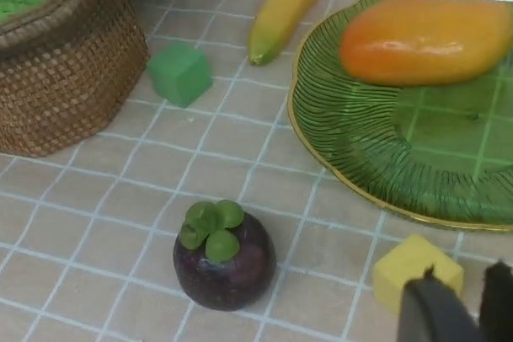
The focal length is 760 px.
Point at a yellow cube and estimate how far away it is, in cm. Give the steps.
Location: (414, 262)
Edge pixels: (372, 284), (454, 259)
Apparent size = sqrt((454 - 372)^2 + (284 - 259)^2) = 86 px
True size: about 4.8 cm
Distance from the camera = focal length * true size / apparent size = 760 * 4.8 / 86 = 42.4 cm
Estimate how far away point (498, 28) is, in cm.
52.2
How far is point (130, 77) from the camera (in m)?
0.628
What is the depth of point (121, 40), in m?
0.599
